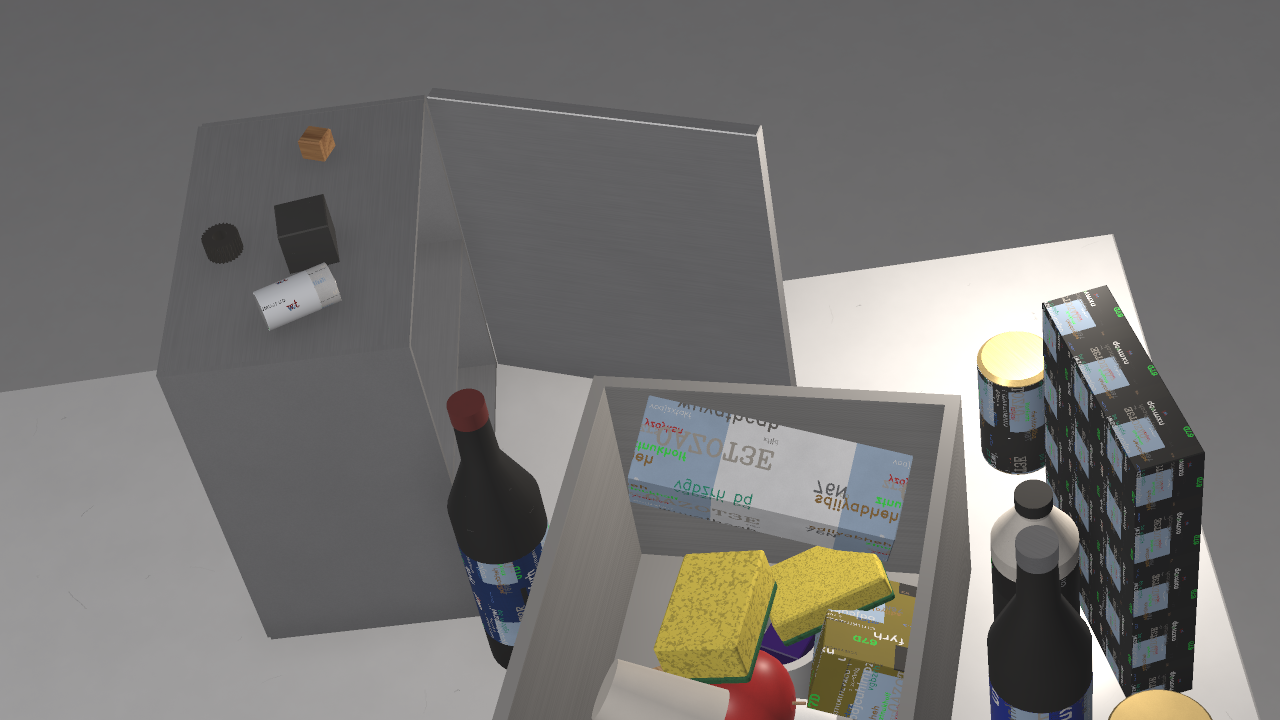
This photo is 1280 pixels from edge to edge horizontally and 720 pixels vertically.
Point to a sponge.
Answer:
(824,589)

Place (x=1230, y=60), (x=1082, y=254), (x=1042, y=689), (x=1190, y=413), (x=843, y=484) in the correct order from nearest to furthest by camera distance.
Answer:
(x=1042, y=689) → (x=843, y=484) → (x=1082, y=254) → (x=1190, y=413) → (x=1230, y=60)

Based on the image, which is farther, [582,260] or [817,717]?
[582,260]

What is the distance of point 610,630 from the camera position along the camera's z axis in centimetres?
190.7

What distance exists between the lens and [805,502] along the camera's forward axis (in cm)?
174.8

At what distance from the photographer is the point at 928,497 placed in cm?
186.6

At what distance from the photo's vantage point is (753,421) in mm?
1770

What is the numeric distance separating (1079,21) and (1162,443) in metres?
2.32

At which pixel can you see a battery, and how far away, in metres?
(297, 296), 1.760 metres

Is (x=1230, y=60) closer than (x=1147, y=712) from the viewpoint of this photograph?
No

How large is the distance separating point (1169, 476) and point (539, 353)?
2.357 ft

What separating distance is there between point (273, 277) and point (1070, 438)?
646 millimetres

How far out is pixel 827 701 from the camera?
1.74 meters

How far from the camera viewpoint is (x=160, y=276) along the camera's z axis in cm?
371.0

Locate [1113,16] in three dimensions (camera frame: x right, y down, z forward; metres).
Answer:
(0.800, -0.580, 3.827)

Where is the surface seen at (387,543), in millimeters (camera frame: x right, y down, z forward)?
(-213, 155, 1908)

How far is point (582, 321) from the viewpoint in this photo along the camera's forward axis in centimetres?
210.3

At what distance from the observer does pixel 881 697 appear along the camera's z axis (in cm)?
173.6

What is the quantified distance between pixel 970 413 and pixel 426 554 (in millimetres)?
517
